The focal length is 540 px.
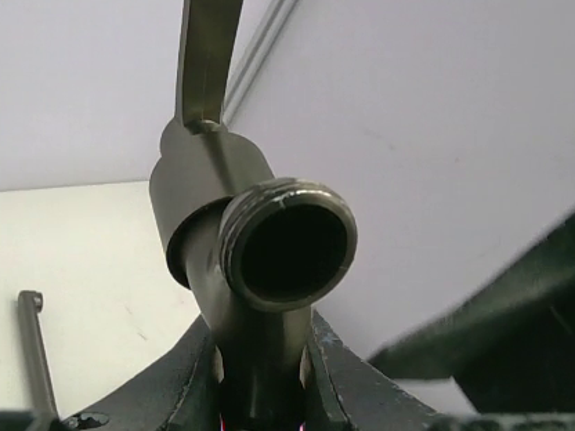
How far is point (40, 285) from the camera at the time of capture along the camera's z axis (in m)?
0.63

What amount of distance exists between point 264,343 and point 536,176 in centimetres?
69.8

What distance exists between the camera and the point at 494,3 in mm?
728

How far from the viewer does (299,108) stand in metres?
0.90

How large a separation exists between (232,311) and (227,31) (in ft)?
0.20

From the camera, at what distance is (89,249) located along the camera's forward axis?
0.72m

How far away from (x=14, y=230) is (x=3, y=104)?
15.5 centimetres

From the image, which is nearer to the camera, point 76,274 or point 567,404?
point 567,404

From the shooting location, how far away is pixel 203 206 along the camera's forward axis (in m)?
0.11

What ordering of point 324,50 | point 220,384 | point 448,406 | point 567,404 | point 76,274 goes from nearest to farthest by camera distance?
point 220,384 < point 567,404 < point 76,274 < point 448,406 < point 324,50

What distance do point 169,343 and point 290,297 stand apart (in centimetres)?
60.3

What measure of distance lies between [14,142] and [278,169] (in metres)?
0.41

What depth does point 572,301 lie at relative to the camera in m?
0.21

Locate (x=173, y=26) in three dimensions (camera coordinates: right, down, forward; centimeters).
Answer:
(-15.7, -25.8, 75.6)

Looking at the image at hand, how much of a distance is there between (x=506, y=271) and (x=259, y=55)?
77.6cm

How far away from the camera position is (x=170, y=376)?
94 mm

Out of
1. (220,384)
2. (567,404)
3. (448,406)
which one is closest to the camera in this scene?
(220,384)

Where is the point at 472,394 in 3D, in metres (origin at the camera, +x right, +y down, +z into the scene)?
(0.077, 0.075, 0.223)

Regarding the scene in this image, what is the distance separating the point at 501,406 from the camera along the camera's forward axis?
0.21 meters

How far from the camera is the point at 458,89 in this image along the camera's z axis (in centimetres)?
76.3

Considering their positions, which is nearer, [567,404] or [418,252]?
[567,404]

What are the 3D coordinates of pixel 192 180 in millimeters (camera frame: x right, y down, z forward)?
(-21, -8, 120)

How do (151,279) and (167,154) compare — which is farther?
(151,279)
